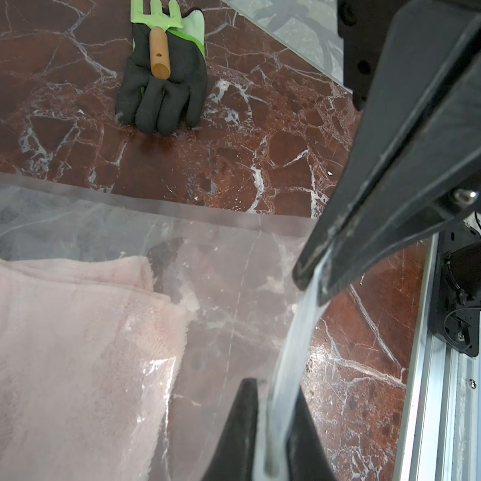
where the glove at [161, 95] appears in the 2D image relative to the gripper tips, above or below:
above
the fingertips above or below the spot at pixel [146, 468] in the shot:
above
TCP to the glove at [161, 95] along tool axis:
314 millimeters
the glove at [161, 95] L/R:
left
